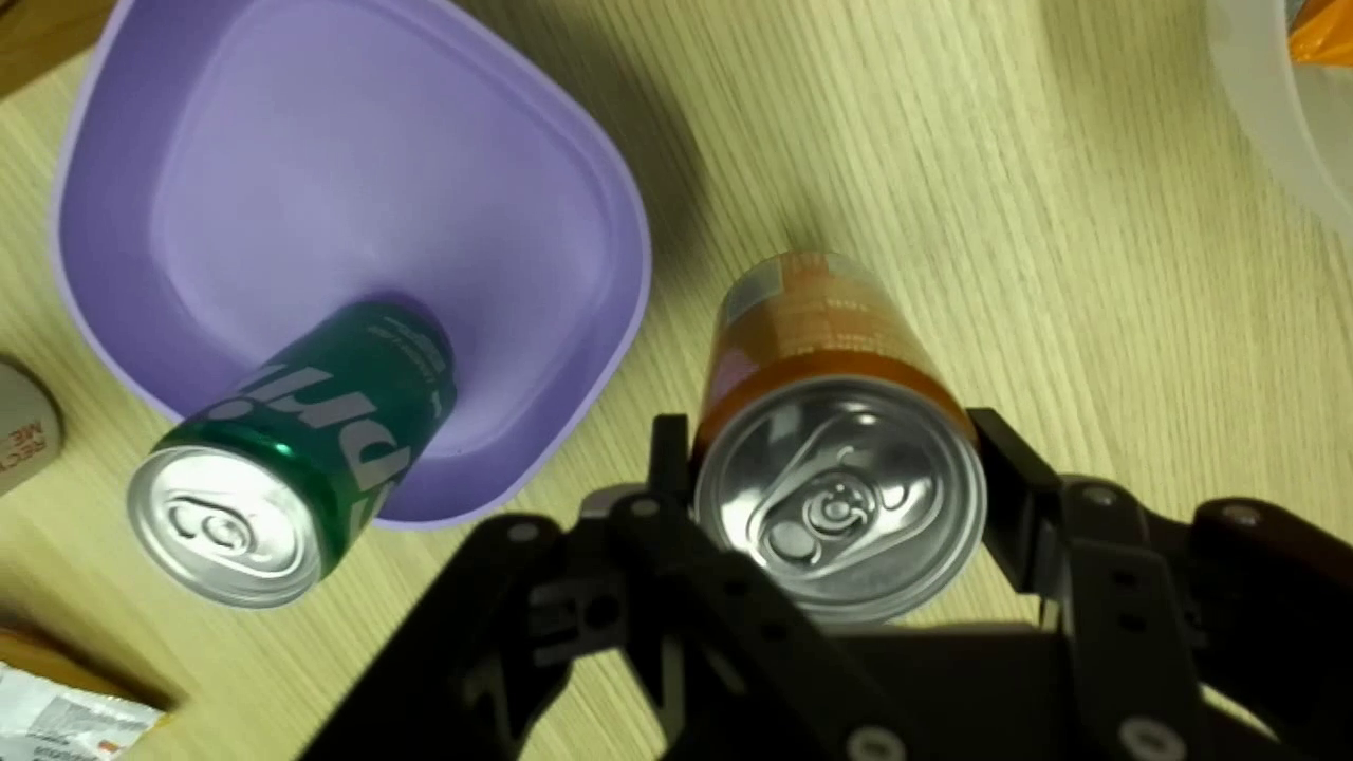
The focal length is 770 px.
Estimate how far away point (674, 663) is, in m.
0.104
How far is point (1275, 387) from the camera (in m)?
0.277
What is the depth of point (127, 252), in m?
0.283
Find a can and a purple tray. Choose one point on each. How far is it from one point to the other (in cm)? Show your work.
Can: pixel (265, 482), depth ≈ 19.6 cm
Purple tray: pixel (331, 154), depth ≈ 27.1 cm
Gap in the image plane ≈ 10.6 cm
Depth gap = 27.1 - 19.6 = 7.5 cm
Total distance = √(gap in the image plane² + depth gap²) = √(10.6² + 7.5²) = 13.0 cm
